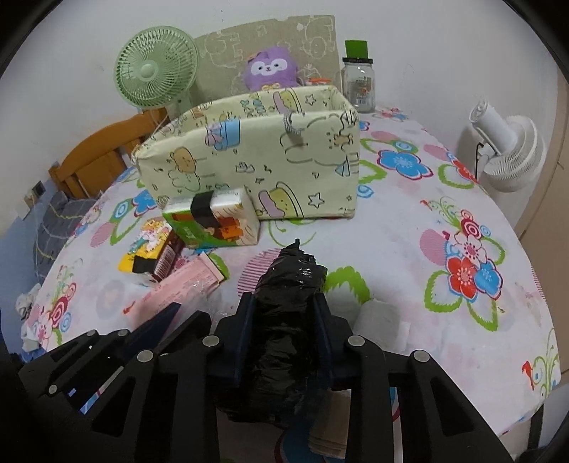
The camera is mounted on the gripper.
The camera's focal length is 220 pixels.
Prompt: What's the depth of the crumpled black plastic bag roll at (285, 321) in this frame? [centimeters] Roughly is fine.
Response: Maybe 10 centimeters.

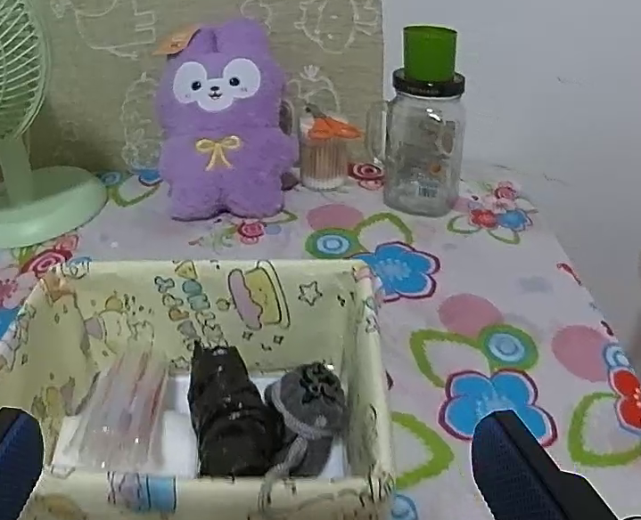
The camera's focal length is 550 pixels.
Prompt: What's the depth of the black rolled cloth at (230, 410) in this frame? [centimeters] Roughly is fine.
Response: Maybe 27 centimeters.

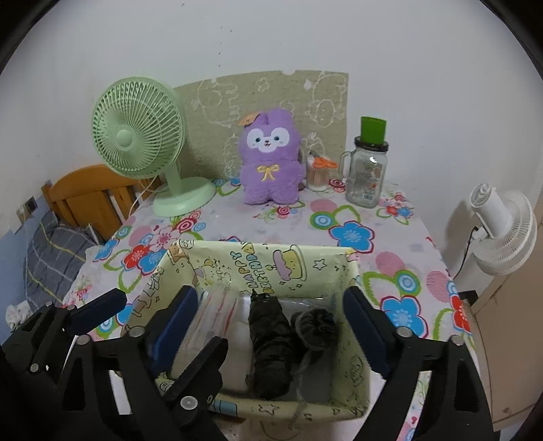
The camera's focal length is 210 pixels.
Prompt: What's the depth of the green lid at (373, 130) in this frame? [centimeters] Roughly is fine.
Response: Maybe 32 centimeters.

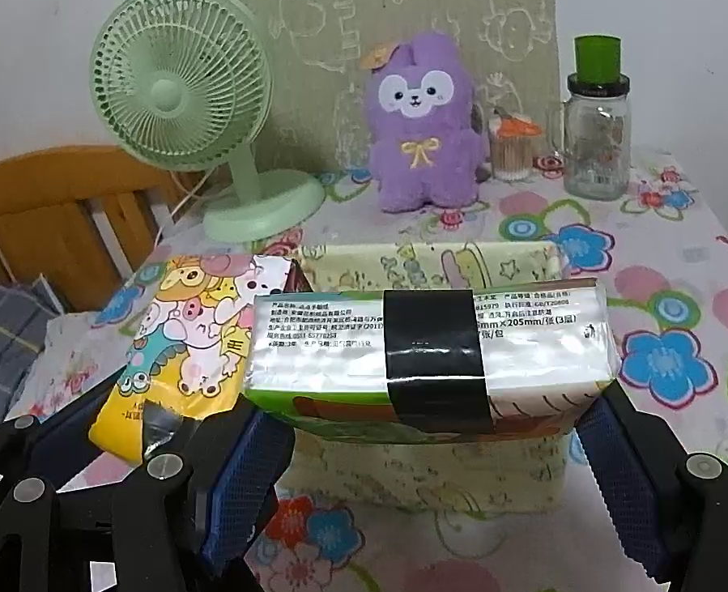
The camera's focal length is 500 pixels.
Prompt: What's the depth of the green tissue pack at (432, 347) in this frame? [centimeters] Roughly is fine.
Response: Maybe 9 centimeters.

